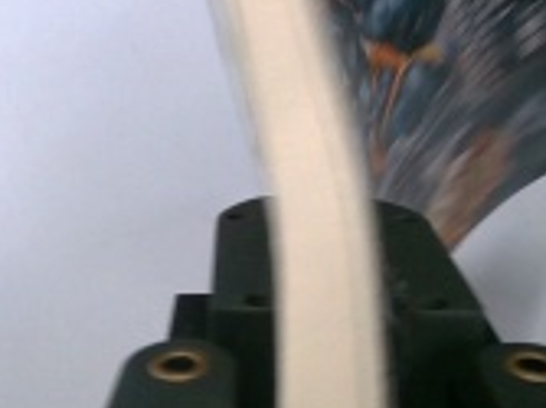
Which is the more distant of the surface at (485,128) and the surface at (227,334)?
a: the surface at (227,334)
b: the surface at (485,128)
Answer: b
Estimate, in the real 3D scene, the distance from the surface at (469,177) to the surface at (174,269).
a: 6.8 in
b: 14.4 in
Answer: a
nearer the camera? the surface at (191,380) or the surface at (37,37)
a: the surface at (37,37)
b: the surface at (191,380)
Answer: b
